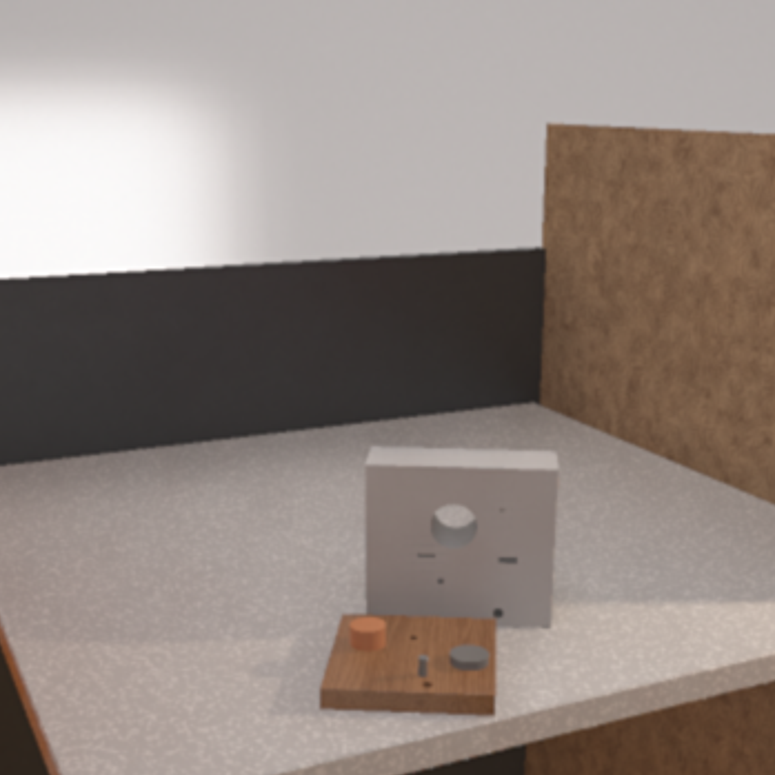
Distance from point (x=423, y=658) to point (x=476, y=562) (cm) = 15.3 cm
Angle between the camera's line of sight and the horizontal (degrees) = 13 deg
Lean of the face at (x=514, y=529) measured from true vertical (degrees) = 0 deg
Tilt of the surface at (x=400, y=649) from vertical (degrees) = 90 deg
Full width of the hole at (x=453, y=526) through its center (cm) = 4.3 cm
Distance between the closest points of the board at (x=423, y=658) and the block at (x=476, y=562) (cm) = 2.4 cm
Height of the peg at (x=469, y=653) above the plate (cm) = 0.8 cm
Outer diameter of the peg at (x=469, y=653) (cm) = 3.3 cm
